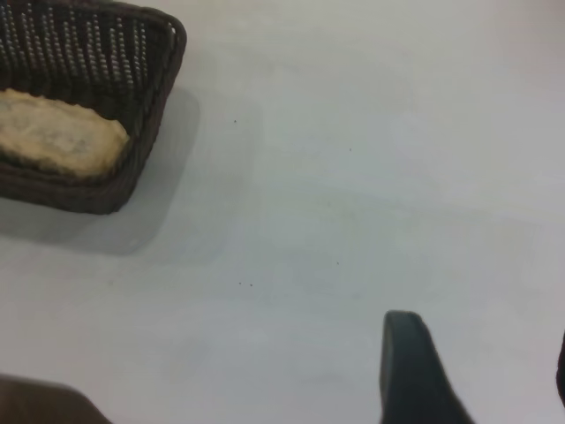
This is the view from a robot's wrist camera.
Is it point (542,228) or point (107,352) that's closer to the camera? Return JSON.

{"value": "point (107,352)"}

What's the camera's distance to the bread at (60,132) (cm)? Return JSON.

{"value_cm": 45.3}

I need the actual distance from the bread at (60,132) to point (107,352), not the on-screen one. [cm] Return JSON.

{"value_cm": 18.5}

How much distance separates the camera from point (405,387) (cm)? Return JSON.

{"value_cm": 9.3}

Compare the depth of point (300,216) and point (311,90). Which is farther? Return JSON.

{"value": "point (311,90)"}

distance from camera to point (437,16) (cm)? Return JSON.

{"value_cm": 64.3}

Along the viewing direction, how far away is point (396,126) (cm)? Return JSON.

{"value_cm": 55.7}

